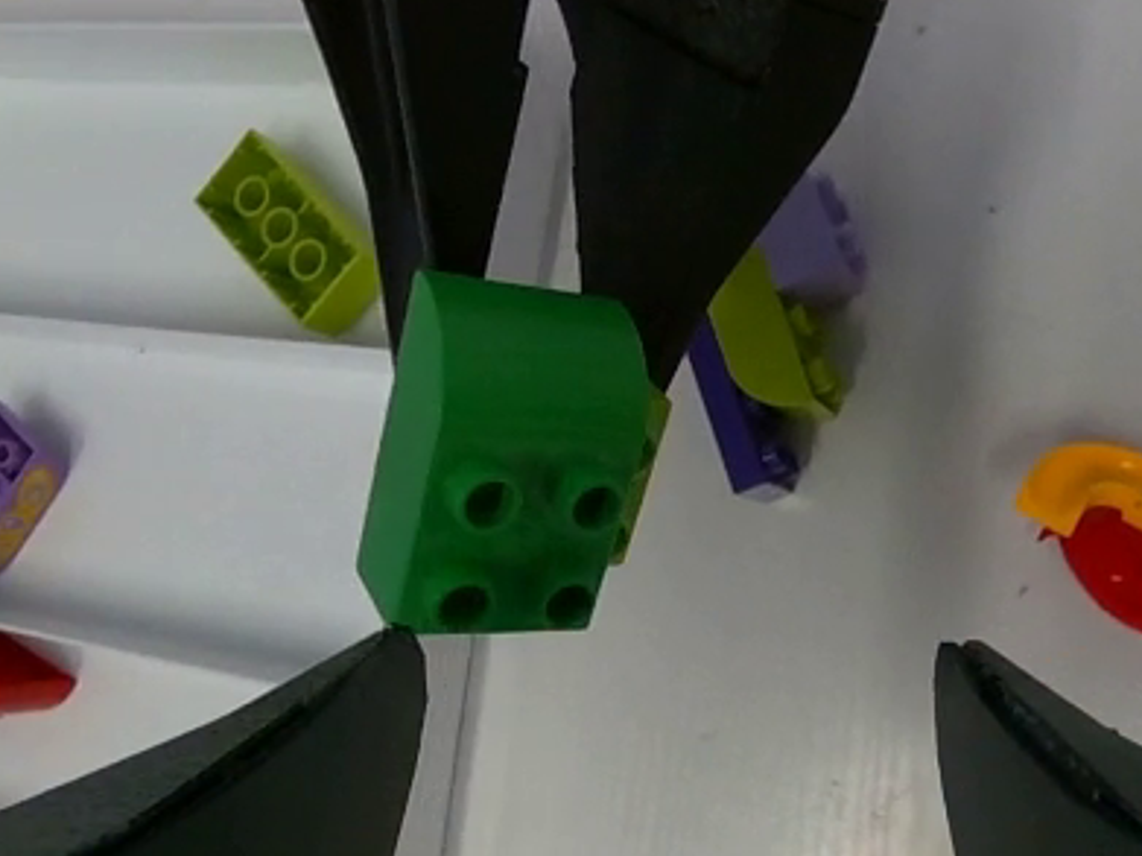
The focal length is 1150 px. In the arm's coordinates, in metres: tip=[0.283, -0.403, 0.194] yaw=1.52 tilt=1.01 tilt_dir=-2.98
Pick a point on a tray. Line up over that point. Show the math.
Tray: at (112, 167)
Spot straight below the gripper: (912, 648)
Offset right in the picture ~ -0.289 m
Offset up in the picture ~ 0.172 m
Picture right, in the arm's axes = (cos(yaw), sin(yaw)) = (cos(1.52), sin(1.52)) = (0.051, 0.999)
Picture up, in the arm's axes = (-sin(yaw), cos(yaw)) = (-0.999, 0.051)
Move = offset right * picture right + offset up * picture up = -0.289 * (0.051, 0.999) + 0.172 * (-0.999, 0.051) = (-0.187, -0.280) m
New position = tip + move = (0.283, -0.403) + (-0.187, -0.280) = (0.096, -0.683) m
Length of the move = sqrt((-0.187)**2 + (-0.280)**2) = 0.337 m
Lined up before the move (within 0.02 m)? 0.337 >= 0.02, so no
